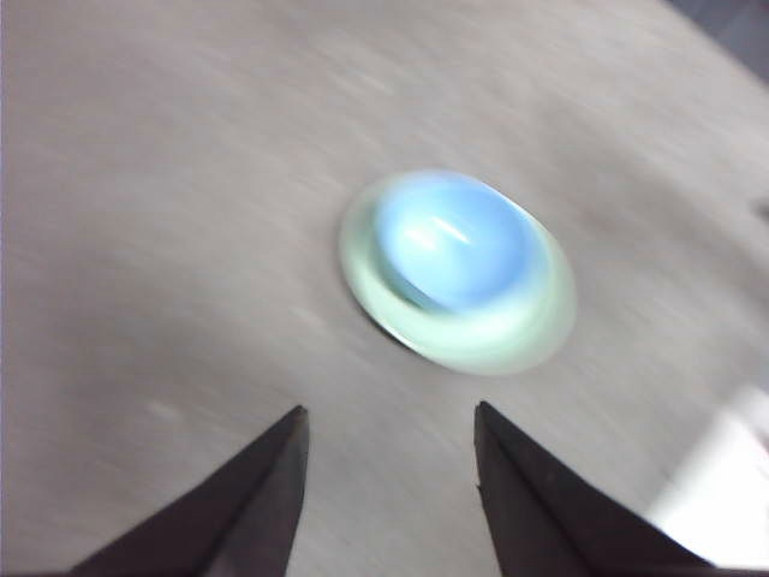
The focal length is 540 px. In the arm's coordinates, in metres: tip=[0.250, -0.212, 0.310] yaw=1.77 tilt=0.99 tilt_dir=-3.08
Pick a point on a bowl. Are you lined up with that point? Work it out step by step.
Bowl: pixel (455, 247)
Going straight down, the gripper lands: below the picture
Gap right in the picture ≈ 0.113 m
Gap up in the picture ≈ 0.283 m
Picture right, in the arm's axes = (cos(yaw), sin(yaw)) = (cos(1.77), sin(1.77)) = (-0.198, 0.980)
Picture up, in the arm's axes = (-sin(yaw), cos(yaw)) = (-0.980, -0.198)
Move = gap right × picture right + gap up × picture up = 0.113 × (-0.198, 0.980) + 0.283 × (-0.980, -0.198) = (-0.300, 0.055) m
Goal = tip + move = (0.250, -0.212) + (-0.300, 0.055) = (-0.050, -0.157) m
Length of the move = √((-0.300)² + 0.055²) = 0.305 m
Lined up (within 0.02 m)? 0.305 ≥ 0.02, so no
